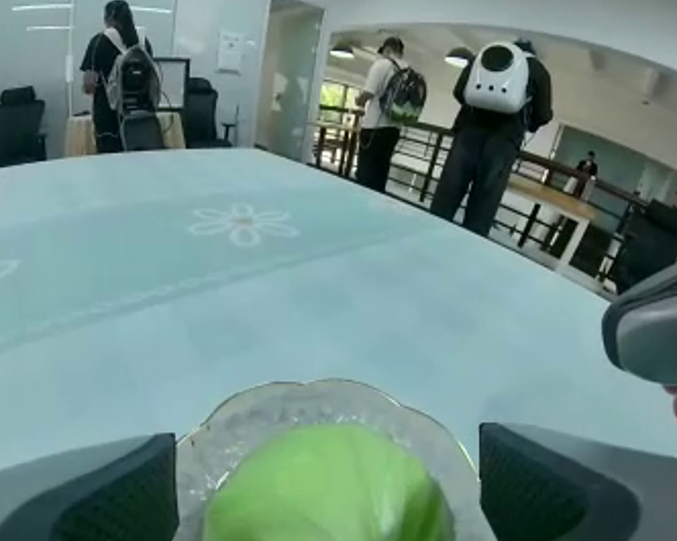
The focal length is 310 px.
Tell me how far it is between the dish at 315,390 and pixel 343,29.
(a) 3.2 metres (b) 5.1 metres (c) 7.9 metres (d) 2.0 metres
b
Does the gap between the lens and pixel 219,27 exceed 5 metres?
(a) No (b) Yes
a
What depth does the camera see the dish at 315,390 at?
0.2 metres
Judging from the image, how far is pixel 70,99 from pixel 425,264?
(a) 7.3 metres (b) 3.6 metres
b
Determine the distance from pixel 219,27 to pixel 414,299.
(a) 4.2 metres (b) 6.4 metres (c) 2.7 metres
a
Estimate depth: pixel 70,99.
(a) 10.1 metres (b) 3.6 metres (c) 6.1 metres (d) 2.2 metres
d
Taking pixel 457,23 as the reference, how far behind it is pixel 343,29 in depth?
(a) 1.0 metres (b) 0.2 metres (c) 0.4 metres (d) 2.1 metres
a
